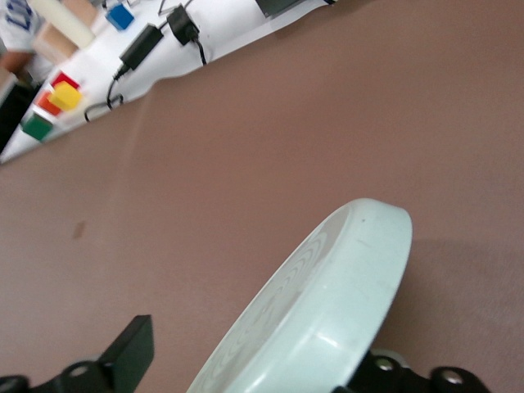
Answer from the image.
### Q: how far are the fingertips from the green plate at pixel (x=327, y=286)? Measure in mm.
74 mm

